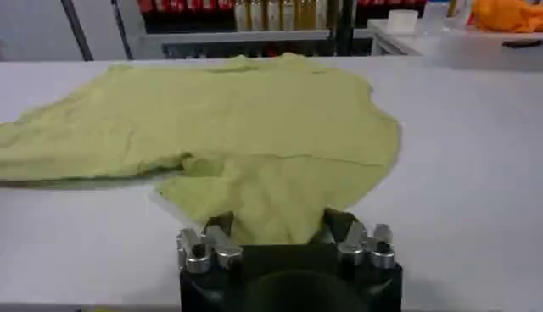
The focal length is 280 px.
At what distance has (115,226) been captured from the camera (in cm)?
21.5

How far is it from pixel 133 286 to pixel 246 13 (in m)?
1.323

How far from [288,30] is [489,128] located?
1135 millimetres

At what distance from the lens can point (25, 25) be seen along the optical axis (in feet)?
6.079

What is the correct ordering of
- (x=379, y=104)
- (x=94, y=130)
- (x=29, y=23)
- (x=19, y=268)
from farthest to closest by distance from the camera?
(x=29, y=23), (x=379, y=104), (x=94, y=130), (x=19, y=268)

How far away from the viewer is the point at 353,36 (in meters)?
1.225

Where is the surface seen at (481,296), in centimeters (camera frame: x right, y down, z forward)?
(12.6, 8.2, 17.0)

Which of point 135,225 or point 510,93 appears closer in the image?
point 135,225

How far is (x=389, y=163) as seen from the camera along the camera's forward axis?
28.0cm

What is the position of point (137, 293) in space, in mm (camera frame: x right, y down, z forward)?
(-85, 82, 172)

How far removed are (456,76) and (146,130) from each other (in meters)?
0.503

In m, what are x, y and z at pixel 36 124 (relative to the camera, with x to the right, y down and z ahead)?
(-0.295, -0.046, 0.344)

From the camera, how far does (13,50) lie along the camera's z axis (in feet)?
6.382

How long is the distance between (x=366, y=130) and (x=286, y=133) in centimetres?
9.4

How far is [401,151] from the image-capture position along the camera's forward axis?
0.298 meters

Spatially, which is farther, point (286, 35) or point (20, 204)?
point (286, 35)

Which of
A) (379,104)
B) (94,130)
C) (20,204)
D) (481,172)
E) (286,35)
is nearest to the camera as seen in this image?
(20,204)

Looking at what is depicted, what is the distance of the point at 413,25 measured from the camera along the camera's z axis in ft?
2.788

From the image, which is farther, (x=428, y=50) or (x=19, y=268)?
(x=428, y=50)

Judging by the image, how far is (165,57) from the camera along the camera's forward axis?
1360 mm

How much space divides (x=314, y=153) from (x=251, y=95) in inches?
6.72

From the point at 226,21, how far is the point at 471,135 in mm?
1221

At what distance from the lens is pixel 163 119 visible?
1.176ft
